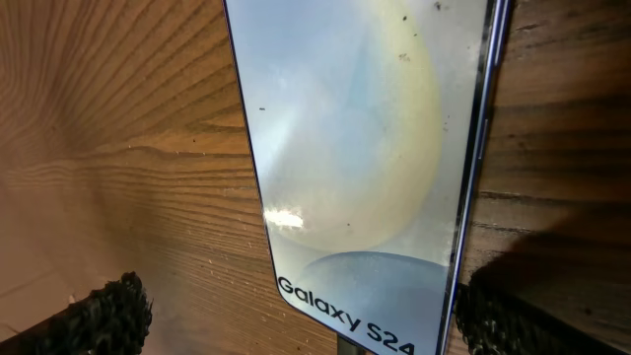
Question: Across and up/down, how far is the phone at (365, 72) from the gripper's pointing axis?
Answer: 1.3 cm to the right; 6.2 cm up.

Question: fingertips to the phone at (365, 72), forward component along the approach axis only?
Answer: 1.0 cm.

